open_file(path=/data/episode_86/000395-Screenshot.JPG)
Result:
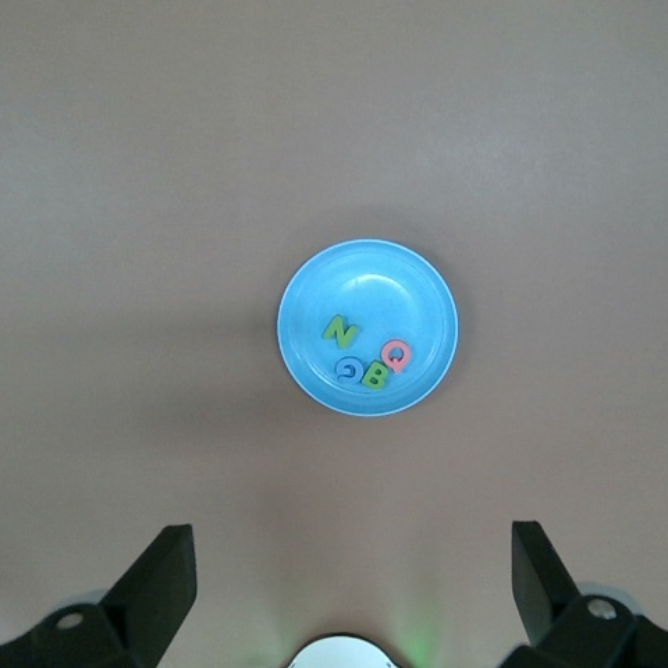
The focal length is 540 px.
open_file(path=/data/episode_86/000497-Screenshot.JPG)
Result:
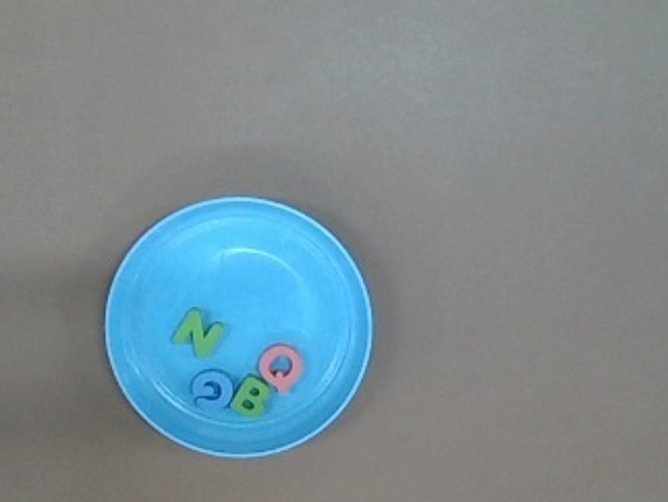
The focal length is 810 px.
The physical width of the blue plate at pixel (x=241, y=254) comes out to 20 cm.
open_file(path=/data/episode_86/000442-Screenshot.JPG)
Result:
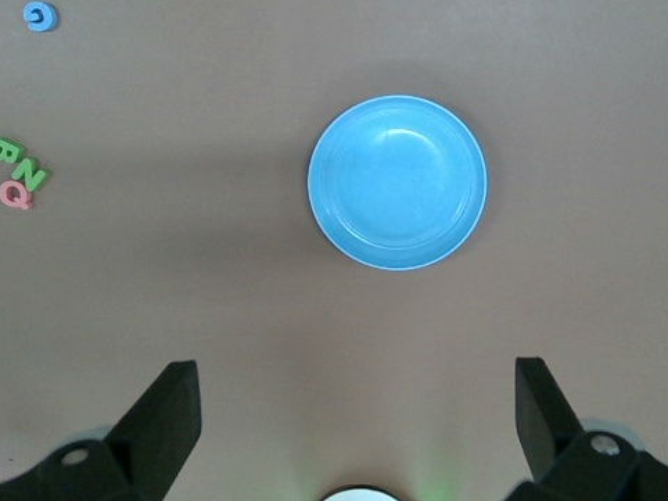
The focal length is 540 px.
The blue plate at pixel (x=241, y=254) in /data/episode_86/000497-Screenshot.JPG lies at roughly 60 cm from the camera.
